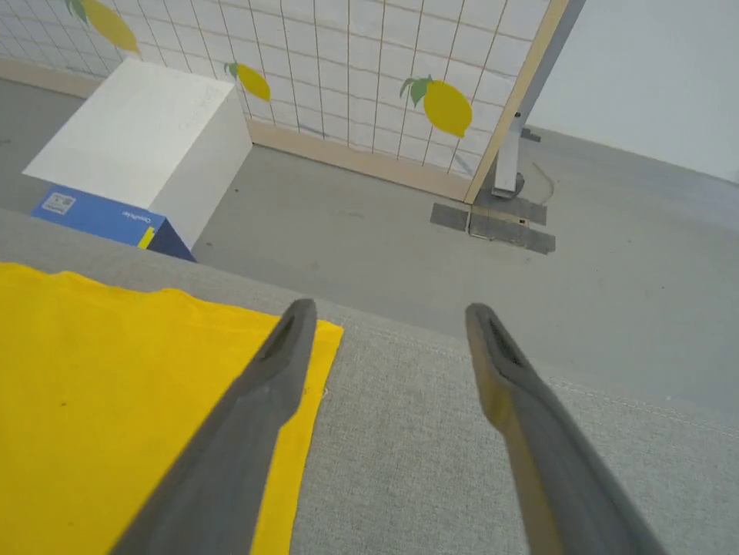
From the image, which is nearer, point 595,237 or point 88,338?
point 88,338

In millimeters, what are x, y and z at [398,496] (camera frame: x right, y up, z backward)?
(17, -125, -215)

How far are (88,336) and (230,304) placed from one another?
0.091 metres

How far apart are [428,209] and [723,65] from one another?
0.530 meters

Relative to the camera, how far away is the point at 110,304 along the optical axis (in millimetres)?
259

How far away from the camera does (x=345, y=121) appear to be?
671mm

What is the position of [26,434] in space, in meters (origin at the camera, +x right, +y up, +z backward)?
(-0.196, -0.090, -0.211)

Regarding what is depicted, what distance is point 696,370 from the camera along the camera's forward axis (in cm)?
63.0

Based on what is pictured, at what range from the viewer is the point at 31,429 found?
0.213m

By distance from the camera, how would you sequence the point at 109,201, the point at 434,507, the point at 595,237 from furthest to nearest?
1. the point at 595,237
2. the point at 109,201
3. the point at 434,507

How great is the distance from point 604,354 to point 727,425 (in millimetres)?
393

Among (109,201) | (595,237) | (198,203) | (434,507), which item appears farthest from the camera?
(595,237)

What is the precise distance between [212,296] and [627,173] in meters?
0.891

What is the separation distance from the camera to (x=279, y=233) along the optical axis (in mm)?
714

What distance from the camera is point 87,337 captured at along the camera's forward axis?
0.805ft

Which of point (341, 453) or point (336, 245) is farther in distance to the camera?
point (336, 245)

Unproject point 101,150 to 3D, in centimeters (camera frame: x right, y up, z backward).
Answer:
(-41.8, 19.8, -58.4)

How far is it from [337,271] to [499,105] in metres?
0.374

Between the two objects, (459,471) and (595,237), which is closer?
(459,471)

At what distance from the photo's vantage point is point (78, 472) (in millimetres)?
205

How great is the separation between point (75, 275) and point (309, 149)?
565 millimetres

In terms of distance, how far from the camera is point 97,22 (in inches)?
24.66

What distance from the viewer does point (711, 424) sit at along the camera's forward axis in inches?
10.51
